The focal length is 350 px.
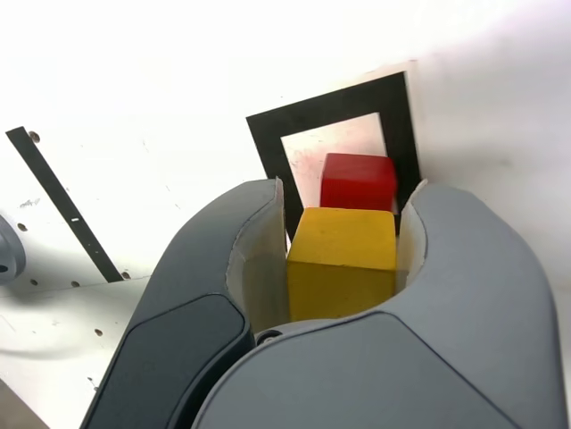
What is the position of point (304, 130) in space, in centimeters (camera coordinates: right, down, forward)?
(1.4, -5.2, 21.7)

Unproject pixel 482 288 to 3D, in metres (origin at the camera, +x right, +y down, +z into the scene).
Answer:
(0.038, 0.014, 0.066)

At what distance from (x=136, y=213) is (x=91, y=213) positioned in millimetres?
43

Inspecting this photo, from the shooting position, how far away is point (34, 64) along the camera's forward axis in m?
0.23

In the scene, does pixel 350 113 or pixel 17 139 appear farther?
pixel 17 139

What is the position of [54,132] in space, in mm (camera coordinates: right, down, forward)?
(-169, -61, 256)

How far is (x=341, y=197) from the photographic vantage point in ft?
0.62

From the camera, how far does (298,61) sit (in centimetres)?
19.8

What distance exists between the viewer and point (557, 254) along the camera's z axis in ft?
0.73

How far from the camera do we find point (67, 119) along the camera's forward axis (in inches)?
9.77

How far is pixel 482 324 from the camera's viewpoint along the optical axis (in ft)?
0.20

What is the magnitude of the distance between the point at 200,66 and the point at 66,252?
22.2 centimetres

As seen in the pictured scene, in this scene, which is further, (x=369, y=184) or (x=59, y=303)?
(x=59, y=303)

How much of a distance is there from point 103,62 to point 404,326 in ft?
0.79

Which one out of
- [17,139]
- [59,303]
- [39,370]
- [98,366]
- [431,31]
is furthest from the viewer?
[39,370]

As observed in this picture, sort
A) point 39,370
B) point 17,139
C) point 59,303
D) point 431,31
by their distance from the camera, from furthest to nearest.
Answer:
1. point 39,370
2. point 59,303
3. point 17,139
4. point 431,31

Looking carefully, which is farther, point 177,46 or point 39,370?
point 39,370

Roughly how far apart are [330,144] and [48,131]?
0.684 feet

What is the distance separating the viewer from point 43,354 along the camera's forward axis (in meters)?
0.42

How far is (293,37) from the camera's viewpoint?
193 millimetres

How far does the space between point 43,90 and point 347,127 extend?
0.694ft

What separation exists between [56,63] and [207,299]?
23.6 centimetres

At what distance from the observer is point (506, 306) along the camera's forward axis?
0.06 metres
